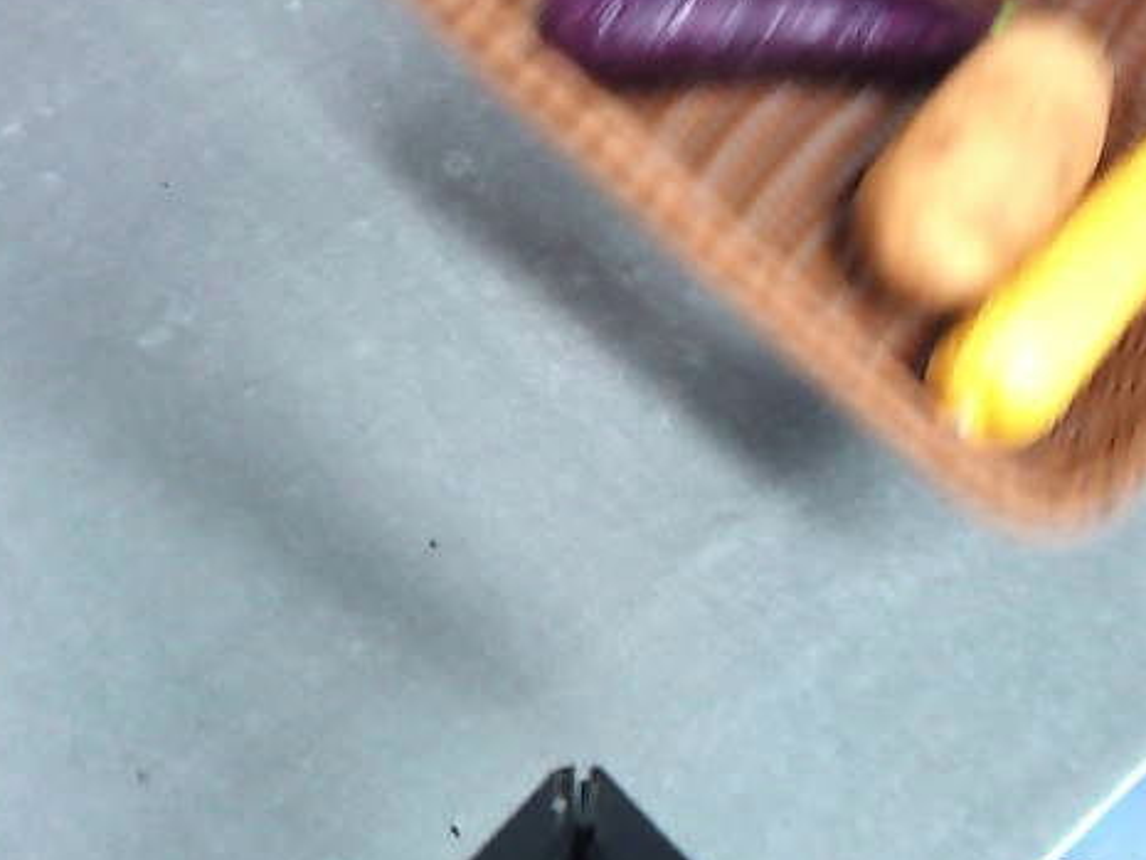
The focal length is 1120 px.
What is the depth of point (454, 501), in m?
0.487
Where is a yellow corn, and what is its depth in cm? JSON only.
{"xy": [1085, 279], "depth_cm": 35.6}
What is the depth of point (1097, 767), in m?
0.435
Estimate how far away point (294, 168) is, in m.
0.561
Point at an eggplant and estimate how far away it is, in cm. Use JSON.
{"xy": [757, 28], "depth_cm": 40.1}
